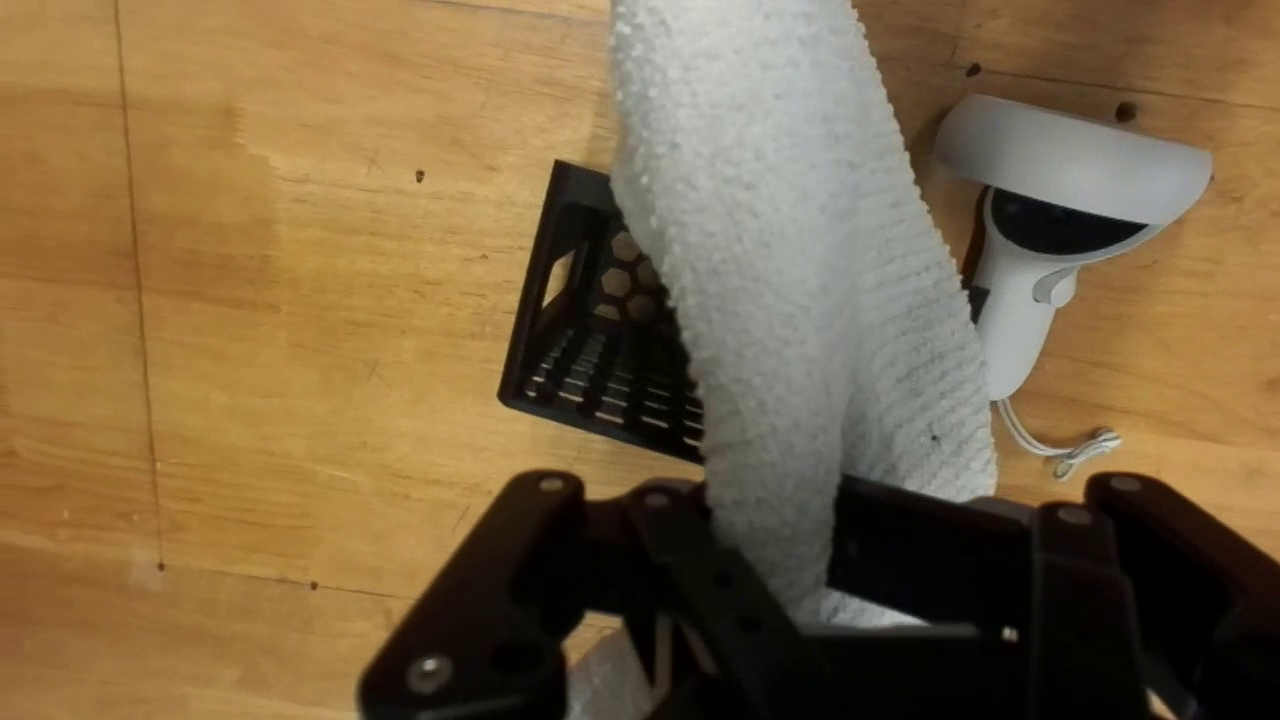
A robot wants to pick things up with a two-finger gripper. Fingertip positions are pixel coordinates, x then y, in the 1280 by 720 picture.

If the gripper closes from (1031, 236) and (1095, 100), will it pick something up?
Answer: Yes

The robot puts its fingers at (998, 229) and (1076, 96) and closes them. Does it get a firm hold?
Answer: Yes

